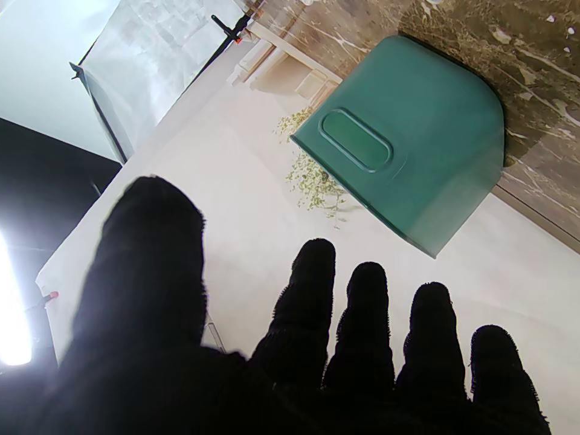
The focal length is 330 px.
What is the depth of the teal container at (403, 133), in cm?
27.6
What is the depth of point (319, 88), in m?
0.846
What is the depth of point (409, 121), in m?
0.280
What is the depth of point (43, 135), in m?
2.867
